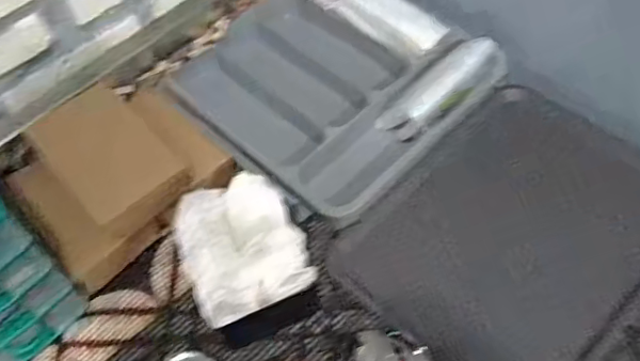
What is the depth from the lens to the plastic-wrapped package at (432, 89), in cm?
75.0
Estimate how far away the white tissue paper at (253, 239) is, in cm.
61.7
